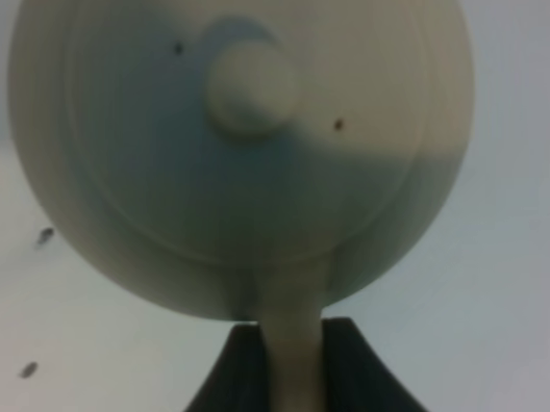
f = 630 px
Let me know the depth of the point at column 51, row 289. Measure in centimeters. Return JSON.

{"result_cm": 25.1}

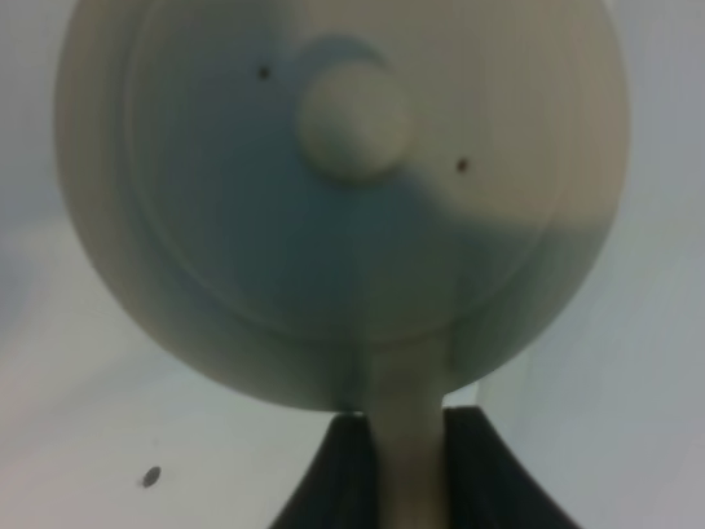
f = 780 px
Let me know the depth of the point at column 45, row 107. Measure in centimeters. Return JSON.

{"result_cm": 18.5}

